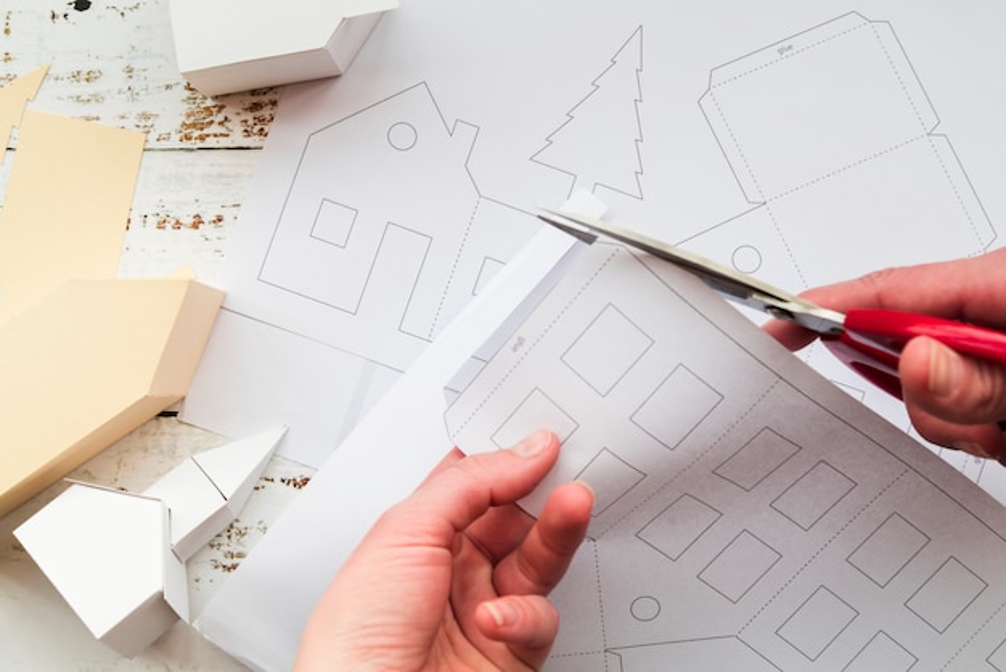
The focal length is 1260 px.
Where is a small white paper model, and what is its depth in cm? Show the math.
Pixel: (140, 540)
Edges: (63, 595), (285, 431)
Size in the image = sqrt((285 - 63)^2 + (595 - 431)^2) = 276 px
Physical size: about 10.6 cm
Distance from the camera = focal length * physical size / size in the image = 1260 * 10.6 / 276 = 48.4 cm
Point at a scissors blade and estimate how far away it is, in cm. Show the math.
Pixel: (706, 274)
Edges: (545, 209), (841, 328)
Size in the image = sqrt((841 - 545)^2 + (328 - 209)^2) = 319 px
Physical size: about 10.4 cm
Distance from the camera = focal length * physical size / size in the image = 1260 * 10.4 / 319 = 41.1 cm
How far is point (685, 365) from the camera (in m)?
0.430
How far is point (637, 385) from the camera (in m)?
0.434
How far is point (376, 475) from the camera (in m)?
0.494
